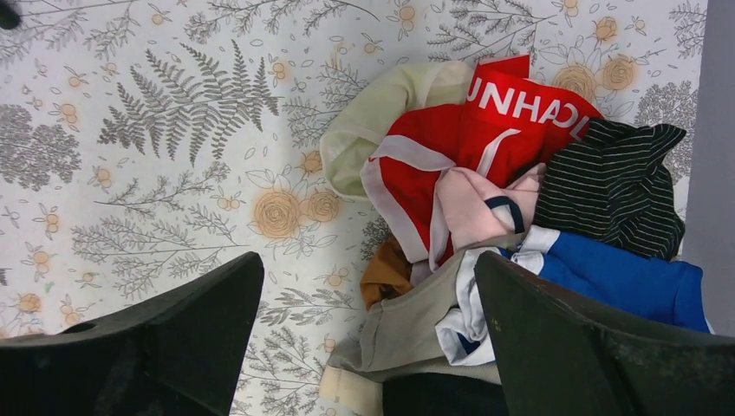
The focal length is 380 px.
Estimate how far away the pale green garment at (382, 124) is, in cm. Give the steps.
True size ≈ 13.8 cm
Opposite edges: (327, 180), (446, 61)
Size in the image = sqrt((446 - 327)^2 + (180 - 61)^2) = 168 px
Depth = focal length * true size / size in the image = 380 * 13.8 / 168 = 31.2 cm
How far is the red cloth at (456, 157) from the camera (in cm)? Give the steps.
True size ≈ 15.1 cm
Opposite edges: (387, 220), (539, 84)
Size in the image = sqrt((539 - 387)^2 + (220 - 84)^2) = 204 px
Depth = focal length * true size / size in the image = 380 * 15.1 / 204 = 28.1 cm
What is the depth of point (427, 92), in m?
0.305
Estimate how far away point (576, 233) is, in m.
0.263
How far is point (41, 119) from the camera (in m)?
0.315
